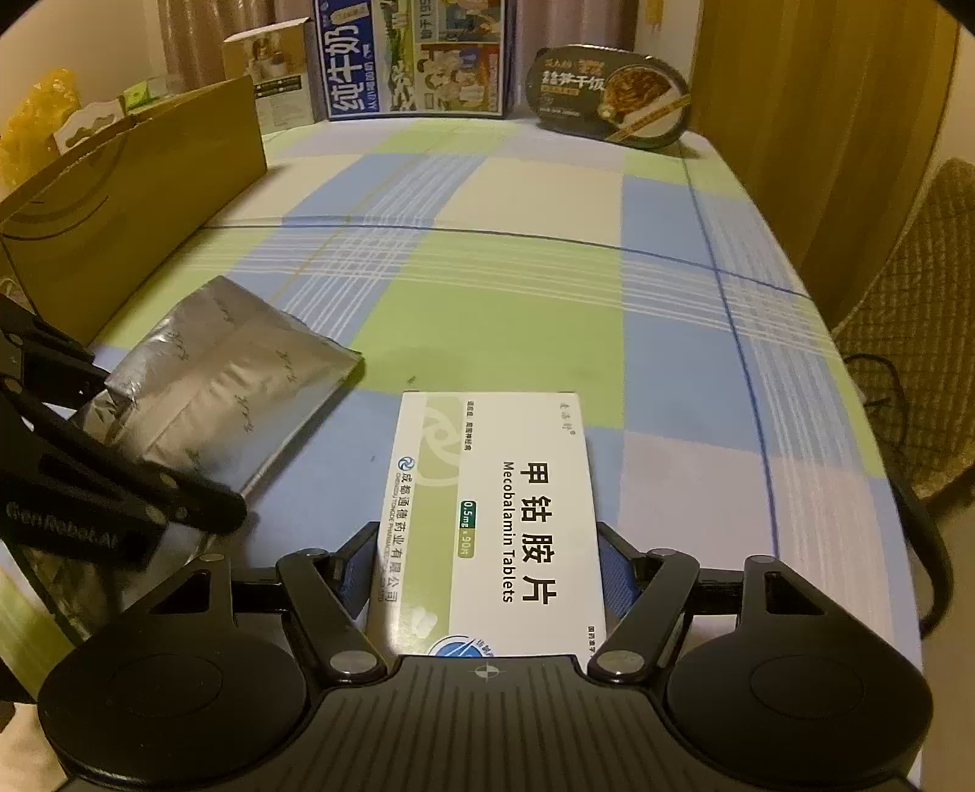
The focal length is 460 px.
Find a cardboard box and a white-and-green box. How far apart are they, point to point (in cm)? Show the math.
Cardboard box: at (157, 201), depth ~ 28.8 cm
White-and-green box: at (489, 554), depth ~ 12.2 cm
Difference in the image plane ~ 36.9 cm
Depth difference = 28.8 - 12.2 = 16.6 cm
Total distance = sqrt(difference in the image plane**2 + depth difference**2) = sqrt(36.9**2 + 16.6**2) = 40.5 cm
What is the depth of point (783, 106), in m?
0.481
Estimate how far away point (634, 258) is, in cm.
30.5
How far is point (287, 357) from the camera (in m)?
0.187
